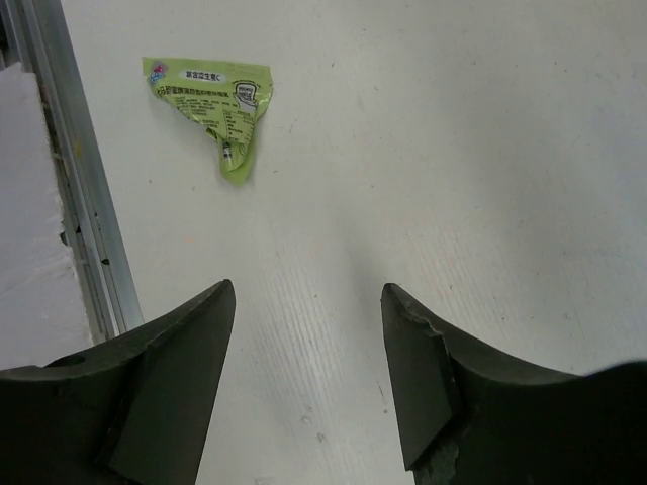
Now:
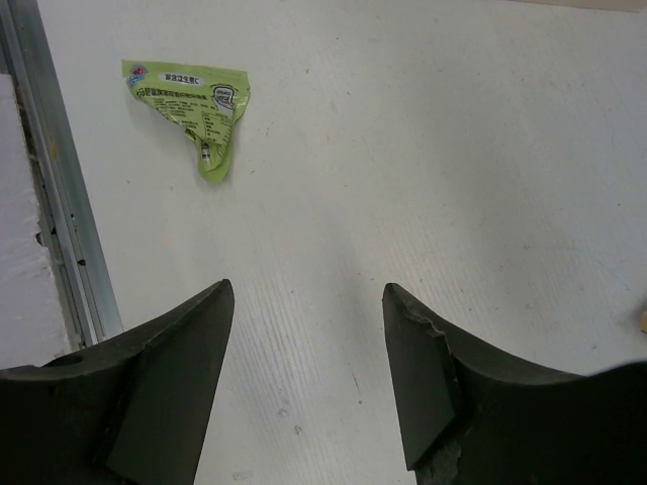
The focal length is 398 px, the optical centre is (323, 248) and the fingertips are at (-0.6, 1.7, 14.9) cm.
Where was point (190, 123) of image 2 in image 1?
[211, 122]
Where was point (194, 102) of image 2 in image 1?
[216, 100]
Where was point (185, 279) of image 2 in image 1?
[207, 280]
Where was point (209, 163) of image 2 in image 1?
[231, 162]
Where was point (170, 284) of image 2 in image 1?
[192, 285]
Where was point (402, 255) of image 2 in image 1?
[431, 259]
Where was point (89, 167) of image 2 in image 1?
[111, 166]
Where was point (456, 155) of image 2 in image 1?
[490, 153]
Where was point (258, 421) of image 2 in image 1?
[280, 428]
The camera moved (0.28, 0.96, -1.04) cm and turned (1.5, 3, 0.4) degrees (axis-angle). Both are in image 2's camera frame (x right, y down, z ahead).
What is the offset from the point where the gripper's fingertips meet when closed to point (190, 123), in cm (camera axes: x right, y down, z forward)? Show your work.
Match in image 1: (211, 122)
Lens distortion: small
Corrected for the turn = (211, 122) rotated by (-1.5, -3, -0.4) degrees = (188, 132)
Disparity in y = 132 - 123 = 9 px, too small to triangulate
Estimated depth ≈ 27.0 cm
Right of the camera = (x - centre x) * depth / focal length = (190 - 323) * 27.0 / 398 = -9.0 cm
Down from the camera = (y - centre y) * depth / focal length = (123 - 248) * 27.0 / 398 = -8.5 cm
Offset = (right, down, depth) - fingertips = (-9.0, -8.5, 27.0) - (-0.6, 1.7, 14.9) = (-8.4, -10.2, 12.1) cm
Between the fingers? no
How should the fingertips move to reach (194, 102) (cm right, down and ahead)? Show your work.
Match in image 1: (216, 100)
Lens distortion: small
Corrected for the turn = (216, 100) rotated by (-1.5, -3, -0.4) degrees = (193, 110)
Disparity in y = 110 - 102 = 8 px, too small to triangulate
Estimated depth ≈ 28.1 cm
Right of the camera = (x - centre x) * depth / focal length = (194 - 323) * 28.1 / 398 = -9.1 cm
Down from the camera = (y - centre y) * depth / focal length = (102 - 248) * 28.1 / 398 = -10.3 cm
Offset = (right, down, depth) - fingertips = (-9.1, -10.3, 28.1) - (-0.6, 1.7, 14.9) = (-8.5, -12.0, 13.2) cm
Between the fingers? no
